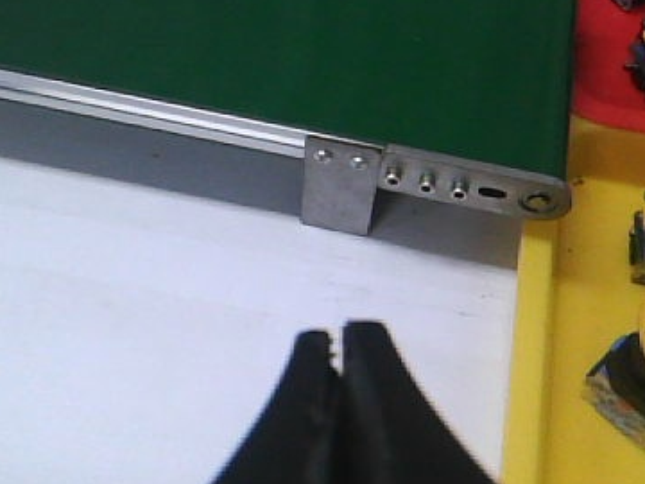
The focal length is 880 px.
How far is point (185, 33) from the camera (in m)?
0.400
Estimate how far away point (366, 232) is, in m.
0.424
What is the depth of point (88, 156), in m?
0.444
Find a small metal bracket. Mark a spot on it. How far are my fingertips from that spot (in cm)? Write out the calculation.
Where the fingertips would meet: pixel (355, 397), depth ≈ 11.7 cm
Small metal bracket: pixel (341, 167), depth ≈ 38.4 cm
Ahead = object depth - fingertip depth = 38.4 - 11.7 = 26.7 cm
Right of the fingertips ≈ 0.1 cm
Down from the fingertips ≈ -2.6 cm
Straight-line distance = sqrt(ahead^2 + right^2 + down^2) = sqrt(26.7^2 + 0.1^2 + (-2.6)^2) = 26.8 cm
